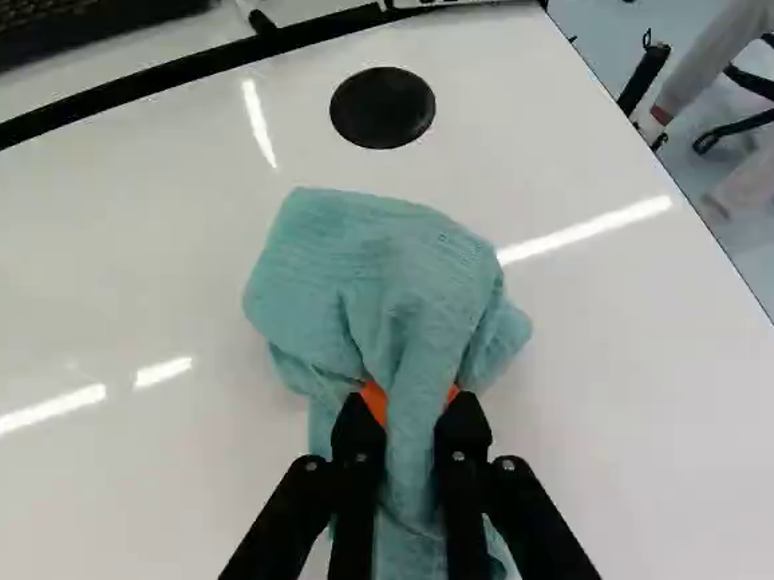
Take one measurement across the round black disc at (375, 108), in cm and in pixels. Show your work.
Physical size: about 9.1 cm
Edge pixels: (330, 108), (435, 108)
Size in the image = 435 - 330 = 105 px
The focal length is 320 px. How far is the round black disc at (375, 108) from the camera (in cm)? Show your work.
Depth = focal length * physical size / size in the image = 320 * 9.1 / 105 = 27.7 cm
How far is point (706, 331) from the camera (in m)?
0.22
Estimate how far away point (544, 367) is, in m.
0.21
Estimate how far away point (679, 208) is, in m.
0.24
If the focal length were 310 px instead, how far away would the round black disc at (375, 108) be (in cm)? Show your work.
Depth = focal length * physical size / size in the image = 310 * 9.1 / 105 = 26.9 cm
